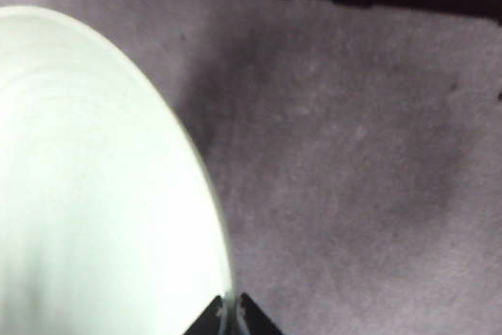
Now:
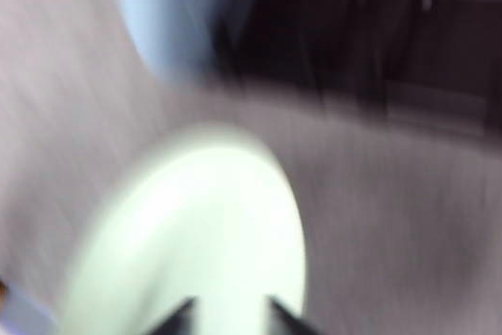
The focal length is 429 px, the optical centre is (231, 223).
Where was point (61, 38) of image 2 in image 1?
out of view
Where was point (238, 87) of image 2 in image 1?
out of view
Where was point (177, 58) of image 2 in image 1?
out of view
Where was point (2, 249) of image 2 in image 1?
out of view
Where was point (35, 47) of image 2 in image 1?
out of view
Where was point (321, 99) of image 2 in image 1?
out of view
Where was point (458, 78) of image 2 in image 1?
out of view
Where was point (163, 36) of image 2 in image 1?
out of view
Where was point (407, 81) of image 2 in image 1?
out of view
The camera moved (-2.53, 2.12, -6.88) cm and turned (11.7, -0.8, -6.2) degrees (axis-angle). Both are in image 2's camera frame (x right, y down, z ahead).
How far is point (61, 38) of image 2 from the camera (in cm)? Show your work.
Same point in image 1: out of view, so can't triangulate
Depth ≈ 58.9 cm
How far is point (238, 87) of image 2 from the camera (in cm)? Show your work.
Same point in image 1: out of view, so can't triangulate
Depth ≈ 43.3 cm
